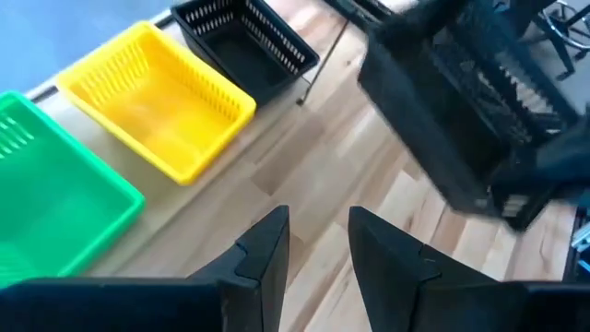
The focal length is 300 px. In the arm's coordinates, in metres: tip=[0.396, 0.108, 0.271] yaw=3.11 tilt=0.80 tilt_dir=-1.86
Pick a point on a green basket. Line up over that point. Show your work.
Green basket: at (55, 203)
Where the gripper would land: (247, 277)
Gap right in the picture ≈ -0.200 m
Gap up in the picture ≈ 0.063 m
Picture right, in the arm's axes = (cos(yaw), sin(yaw)) = (cos(3.11), sin(3.11)) = (-1.000, 0.032)
Picture up, in the arm's axes = (-sin(yaw), cos(yaw)) = (-0.032, -1.000)
Move = gap right × picture right + gap up × picture up = -0.200 × (-1.000, 0.032) + 0.063 × (-0.032, -1.000) = (0.198, -0.069) m
Target = tip + move = (0.396, 0.108) + (0.198, -0.069) = (0.594, 0.039) m
Distance to move = √(0.198² + (-0.069)²) = 0.210 m
Already lined up (within 0.02 m)? 0.210 ≥ 0.02, so no
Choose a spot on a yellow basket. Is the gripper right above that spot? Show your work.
Yellow basket: at (158, 102)
Where the gripper would land: (247, 277)
Gap right in the picture ≈ -0.124 m
Gap up in the picture ≈ 0.190 m
Picture right, in the arm's axes = (cos(yaw), sin(yaw)) = (cos(3.11), sin(3.11)) = (-1.000, 0.032)
Picture up, in the arm's axes = (-sin(yaw), cos(yaw)) = (-0.032, -1.000)
Move = gap right × picture right + gap up × picture up = -0.124 × (-1.000, 0.032) + 0.190 × (-0.032, -1.000) = (0.118, -0.194) m
Target = tip + move = (0.396, 0.108) + (0.118, -0.194) = (0.514, -0.086) m
Distance to move = √(0.118² + (-0.194)²) = 0.227 m
Lined up (within 0.02 m)? 0.227 ≥ 0.02, so no
